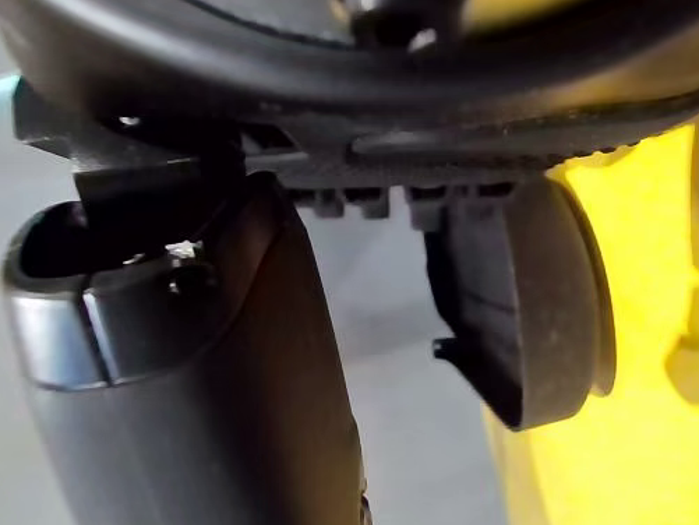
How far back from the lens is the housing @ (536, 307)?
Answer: around 7 inches
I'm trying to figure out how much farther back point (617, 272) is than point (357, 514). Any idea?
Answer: around 3 inches
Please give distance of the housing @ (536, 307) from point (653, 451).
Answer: around 3 inches
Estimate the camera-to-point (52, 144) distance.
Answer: around 3 inches
